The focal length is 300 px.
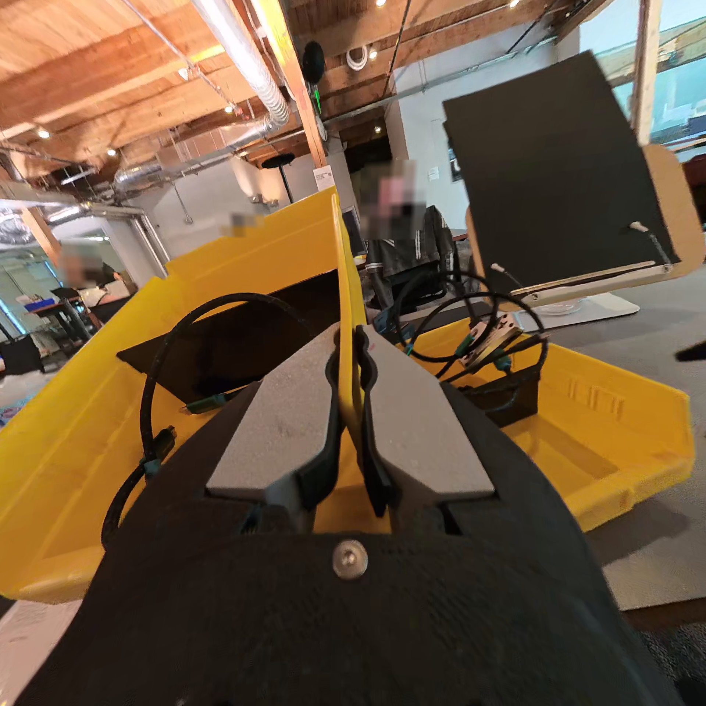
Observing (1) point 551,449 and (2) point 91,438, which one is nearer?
(2) point 91,438

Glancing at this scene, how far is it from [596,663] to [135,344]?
32.3cm

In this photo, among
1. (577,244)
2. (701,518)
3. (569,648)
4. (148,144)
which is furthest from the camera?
(148,144)

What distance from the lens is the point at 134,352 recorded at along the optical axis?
9.55 inches

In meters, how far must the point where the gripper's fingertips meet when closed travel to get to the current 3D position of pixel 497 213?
0.55

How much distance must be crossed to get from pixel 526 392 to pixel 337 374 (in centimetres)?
34.1

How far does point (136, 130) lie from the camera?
14.643 feet

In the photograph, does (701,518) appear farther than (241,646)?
Yes

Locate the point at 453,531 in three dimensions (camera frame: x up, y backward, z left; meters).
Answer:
(-0.035, -0.059, -0.020)

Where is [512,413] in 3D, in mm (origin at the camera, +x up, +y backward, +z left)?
(-78, -379, -203)

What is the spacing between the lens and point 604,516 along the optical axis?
0.760 ft

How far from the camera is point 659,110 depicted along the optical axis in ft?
15.02

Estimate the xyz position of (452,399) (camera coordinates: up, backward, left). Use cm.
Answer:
(-1.4, -8.9, -3.0)

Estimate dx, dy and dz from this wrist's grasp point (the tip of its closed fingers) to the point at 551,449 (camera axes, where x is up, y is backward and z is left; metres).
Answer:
(-0.125, -0.187, -0.228)

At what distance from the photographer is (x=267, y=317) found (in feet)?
0.76

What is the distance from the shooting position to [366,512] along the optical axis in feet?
0.49

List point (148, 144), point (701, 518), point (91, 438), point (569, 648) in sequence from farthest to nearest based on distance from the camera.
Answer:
point (148, 144), point (701, 518), point (91, 438), point (569, 648)

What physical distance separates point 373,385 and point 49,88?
17.991ft

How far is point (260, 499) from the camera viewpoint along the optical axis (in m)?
0.06

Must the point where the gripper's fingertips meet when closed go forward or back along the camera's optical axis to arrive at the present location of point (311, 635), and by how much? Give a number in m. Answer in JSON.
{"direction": "back", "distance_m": 0.111}

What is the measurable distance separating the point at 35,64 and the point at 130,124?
1.29 meters

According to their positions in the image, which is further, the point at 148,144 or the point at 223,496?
the point at 148,144

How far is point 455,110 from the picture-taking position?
618 mm

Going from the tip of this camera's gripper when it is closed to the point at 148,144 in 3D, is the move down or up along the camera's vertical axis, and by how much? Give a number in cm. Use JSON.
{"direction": "up", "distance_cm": 347.0}

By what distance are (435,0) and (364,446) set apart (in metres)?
6.20

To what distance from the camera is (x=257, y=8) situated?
2521mm

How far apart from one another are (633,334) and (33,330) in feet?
23.93
